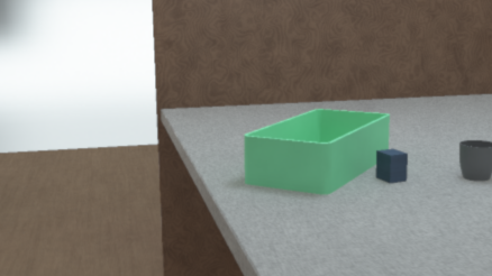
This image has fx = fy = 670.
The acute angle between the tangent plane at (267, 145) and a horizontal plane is 90°.
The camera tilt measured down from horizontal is 11°.
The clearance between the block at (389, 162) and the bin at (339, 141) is 2.6 centimeters.
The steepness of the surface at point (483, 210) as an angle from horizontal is 0°.
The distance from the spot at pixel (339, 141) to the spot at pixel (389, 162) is 8.4 centimeters.
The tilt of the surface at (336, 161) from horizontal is 90°.
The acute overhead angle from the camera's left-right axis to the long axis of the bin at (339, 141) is 60°.
